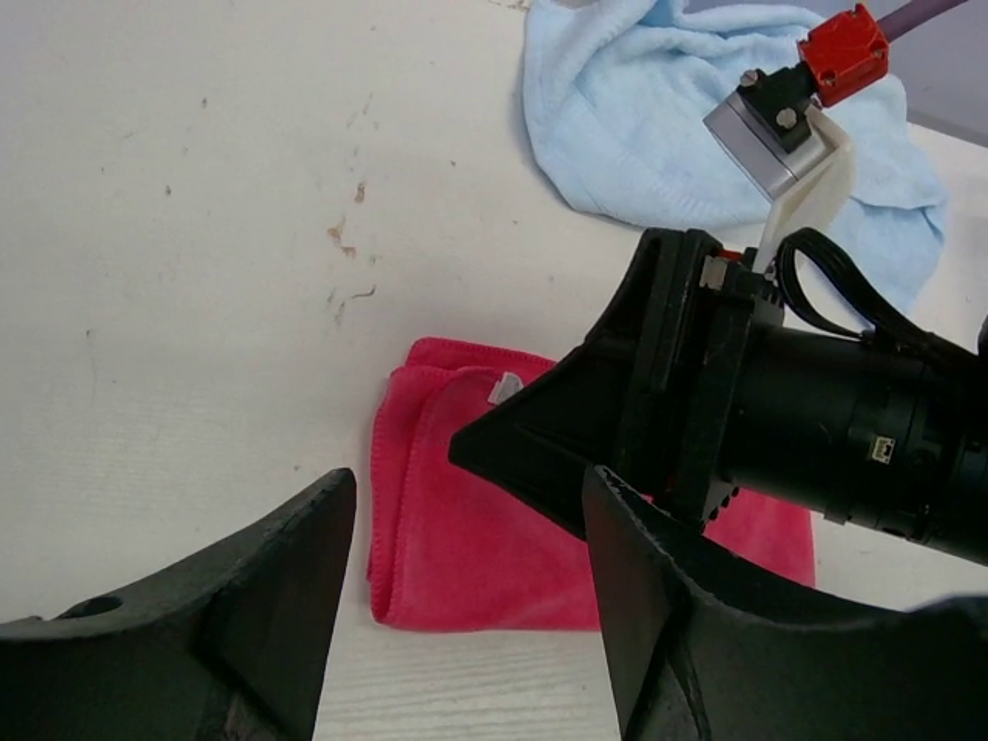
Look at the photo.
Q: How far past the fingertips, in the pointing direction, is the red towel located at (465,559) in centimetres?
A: 6.4 centimetres from the fingertips.
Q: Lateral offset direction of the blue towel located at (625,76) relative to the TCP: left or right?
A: That's right.
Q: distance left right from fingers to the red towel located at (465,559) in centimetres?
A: About 1.3 centimetres left.
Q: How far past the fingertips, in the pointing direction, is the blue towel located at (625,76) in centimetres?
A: Approximately 40.9 centimetres.
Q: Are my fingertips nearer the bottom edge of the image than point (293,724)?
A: No.
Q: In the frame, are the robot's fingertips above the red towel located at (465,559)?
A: Yes.
